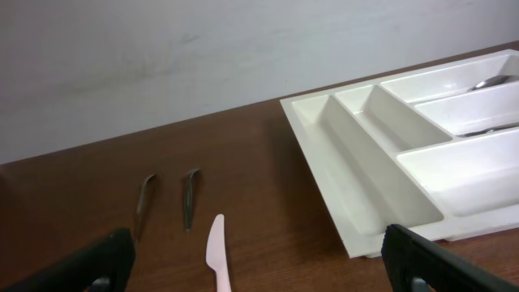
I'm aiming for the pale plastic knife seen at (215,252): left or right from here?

Left.

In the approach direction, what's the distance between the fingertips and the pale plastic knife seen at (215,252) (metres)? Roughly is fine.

Roughly 0.14 metres.

